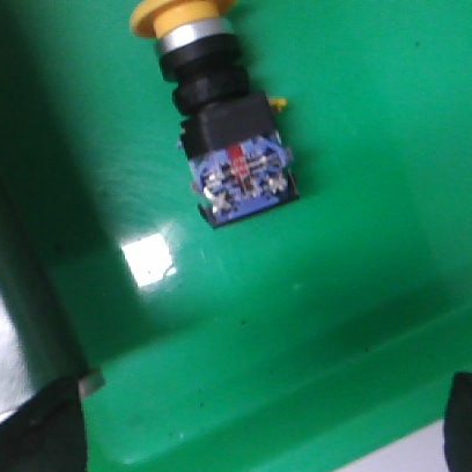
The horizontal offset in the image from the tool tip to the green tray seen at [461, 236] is 7.8 cm to the right.
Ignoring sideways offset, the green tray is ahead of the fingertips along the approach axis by 13.0 cm.
